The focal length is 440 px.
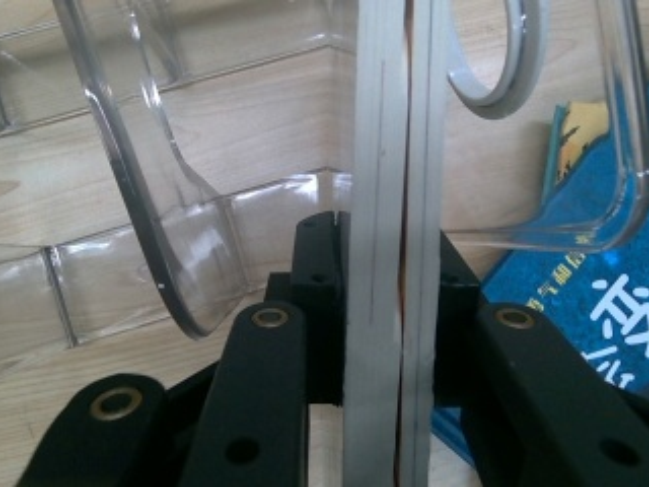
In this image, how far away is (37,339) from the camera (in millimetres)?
199

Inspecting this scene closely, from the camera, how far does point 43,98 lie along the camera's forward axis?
199mm

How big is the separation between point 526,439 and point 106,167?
0.660 ft

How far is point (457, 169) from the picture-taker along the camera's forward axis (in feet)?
0.697

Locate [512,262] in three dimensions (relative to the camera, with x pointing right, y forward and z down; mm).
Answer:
(79, 185, 8)

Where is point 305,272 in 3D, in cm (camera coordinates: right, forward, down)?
(-0.4, 8.8, 0.6)

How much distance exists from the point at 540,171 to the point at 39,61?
9.53 inches

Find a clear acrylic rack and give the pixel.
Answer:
(142, 203)

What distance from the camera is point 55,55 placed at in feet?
0.656

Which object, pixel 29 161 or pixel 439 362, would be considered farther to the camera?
pixel 29 161

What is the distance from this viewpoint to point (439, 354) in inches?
3.25

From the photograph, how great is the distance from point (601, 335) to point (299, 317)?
0.167 meters

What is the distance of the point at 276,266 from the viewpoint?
0.675 ft

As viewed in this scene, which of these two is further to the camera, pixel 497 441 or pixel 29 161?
pixel 29 161

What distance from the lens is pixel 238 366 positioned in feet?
0.211

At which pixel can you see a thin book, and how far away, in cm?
(388, 203), 7.4 cm

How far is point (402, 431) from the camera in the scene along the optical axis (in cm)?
7.4

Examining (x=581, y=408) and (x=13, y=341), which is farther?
(x=13, y=341)

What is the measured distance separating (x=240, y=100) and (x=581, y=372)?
183 millimetres
